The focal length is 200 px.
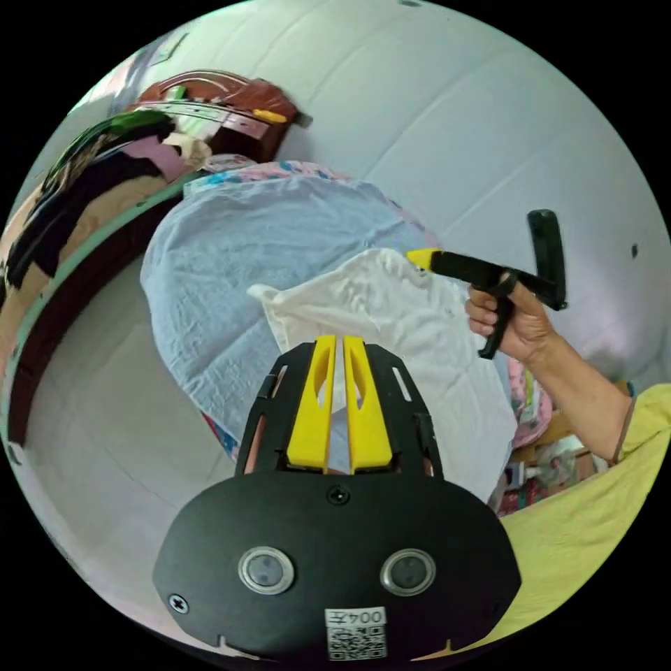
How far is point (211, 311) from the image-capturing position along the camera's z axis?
278mm

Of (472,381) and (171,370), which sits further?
(472,381)

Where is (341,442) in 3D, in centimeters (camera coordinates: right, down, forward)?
(0.4, 16.4, 29.5)

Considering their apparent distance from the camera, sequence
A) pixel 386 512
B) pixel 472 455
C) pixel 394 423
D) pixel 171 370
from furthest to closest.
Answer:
pixel 472 455, pixel 171 370, pixel 394 423, pixel 386 512

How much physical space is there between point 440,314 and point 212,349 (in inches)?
28.13

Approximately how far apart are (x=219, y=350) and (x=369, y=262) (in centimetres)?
46.9

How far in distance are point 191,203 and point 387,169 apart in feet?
4.645

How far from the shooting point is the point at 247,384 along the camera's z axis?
26.6 cm

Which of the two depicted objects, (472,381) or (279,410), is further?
(472,381)

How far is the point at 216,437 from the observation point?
21.9cm

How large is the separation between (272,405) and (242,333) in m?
0.254

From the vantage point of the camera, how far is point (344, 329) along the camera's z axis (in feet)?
1.282

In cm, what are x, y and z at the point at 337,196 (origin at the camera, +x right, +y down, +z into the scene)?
(-0.5, -61.1, 70.5)

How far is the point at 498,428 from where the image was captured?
0.614m

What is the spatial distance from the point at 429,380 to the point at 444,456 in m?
0.201

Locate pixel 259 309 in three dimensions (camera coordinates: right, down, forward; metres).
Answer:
(-0.139, -0.055, 0.327)

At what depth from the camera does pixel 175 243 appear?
277 millimetres

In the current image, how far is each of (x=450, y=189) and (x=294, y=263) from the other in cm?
142.8

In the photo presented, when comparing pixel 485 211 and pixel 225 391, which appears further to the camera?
pixel 485 211

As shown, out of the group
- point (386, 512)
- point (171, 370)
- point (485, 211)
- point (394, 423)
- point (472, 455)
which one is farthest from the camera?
point (485, 211)

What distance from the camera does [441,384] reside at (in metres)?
0.501

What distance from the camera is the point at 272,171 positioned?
0.560 m

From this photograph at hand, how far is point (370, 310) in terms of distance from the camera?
1.546 ft
